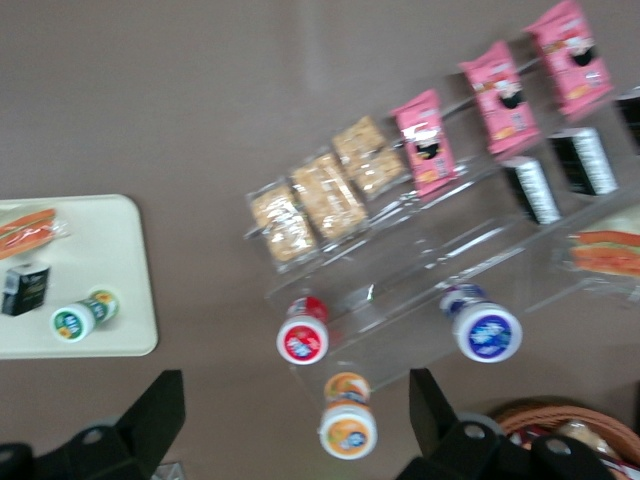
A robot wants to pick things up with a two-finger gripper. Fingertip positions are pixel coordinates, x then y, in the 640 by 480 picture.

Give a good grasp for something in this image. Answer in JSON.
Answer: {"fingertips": [[68, 296], [97, 336]]}

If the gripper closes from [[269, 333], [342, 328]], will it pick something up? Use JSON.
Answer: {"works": true}

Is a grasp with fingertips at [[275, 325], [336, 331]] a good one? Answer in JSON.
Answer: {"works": true}

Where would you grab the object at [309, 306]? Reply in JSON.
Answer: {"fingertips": [[273, 323], [336, 339]]}

